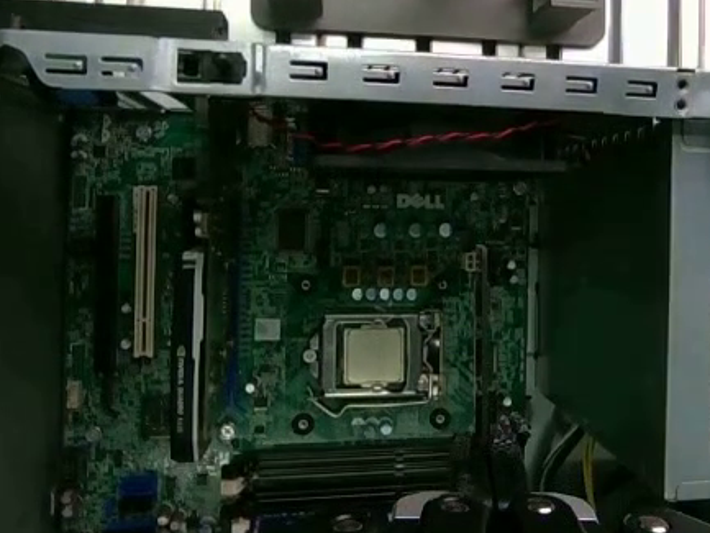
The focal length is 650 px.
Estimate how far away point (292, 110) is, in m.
0.218
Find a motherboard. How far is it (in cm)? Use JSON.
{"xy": [273, 307], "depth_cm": 34.8}
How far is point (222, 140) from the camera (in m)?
0.299
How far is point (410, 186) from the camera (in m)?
0.362
